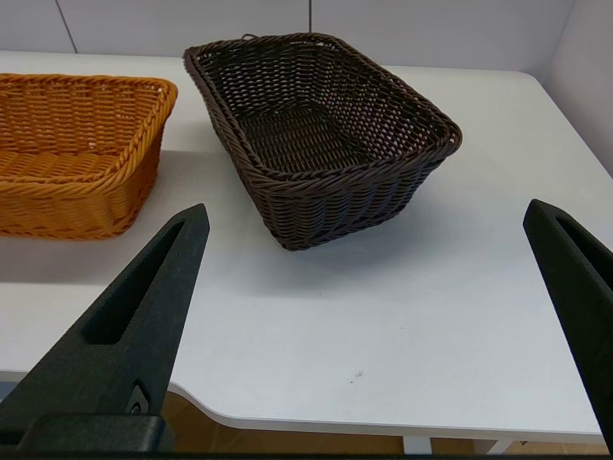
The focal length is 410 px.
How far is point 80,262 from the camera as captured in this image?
0.391m

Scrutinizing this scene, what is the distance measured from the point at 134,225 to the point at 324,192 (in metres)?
0.220

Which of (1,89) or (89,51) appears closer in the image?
(1,89)

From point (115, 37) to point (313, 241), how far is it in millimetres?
614

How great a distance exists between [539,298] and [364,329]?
160 mm

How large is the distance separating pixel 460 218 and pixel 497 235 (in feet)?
0.135

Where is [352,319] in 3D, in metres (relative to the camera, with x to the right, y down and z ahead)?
(0.039, 0.074, 0.338)

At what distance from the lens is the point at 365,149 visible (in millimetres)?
490

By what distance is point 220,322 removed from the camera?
0.339 metres

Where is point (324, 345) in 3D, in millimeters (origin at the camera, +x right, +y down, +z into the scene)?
(15, 90, 320)

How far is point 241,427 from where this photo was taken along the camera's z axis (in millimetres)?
288

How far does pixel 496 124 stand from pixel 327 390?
47.2 cm

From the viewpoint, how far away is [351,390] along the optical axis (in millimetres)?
292

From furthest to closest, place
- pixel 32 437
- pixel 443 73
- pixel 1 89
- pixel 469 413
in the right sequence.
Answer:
pixel 443 73
pixel 1 89
pixel 469 413
pixel 32 437

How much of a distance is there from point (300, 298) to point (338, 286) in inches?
1.42

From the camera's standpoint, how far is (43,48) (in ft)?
2.559

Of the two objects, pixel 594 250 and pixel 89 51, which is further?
pixel 89 51

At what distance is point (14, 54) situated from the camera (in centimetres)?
78.2

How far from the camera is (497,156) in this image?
521 mm

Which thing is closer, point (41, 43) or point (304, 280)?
point (304, 280)

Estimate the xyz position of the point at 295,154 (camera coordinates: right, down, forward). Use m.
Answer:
(-0.012, -0.091, 0.501)

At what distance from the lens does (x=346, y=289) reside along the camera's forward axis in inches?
14.26

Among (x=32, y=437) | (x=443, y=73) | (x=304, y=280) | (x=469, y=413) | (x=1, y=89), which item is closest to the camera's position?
(x=32, y=437)
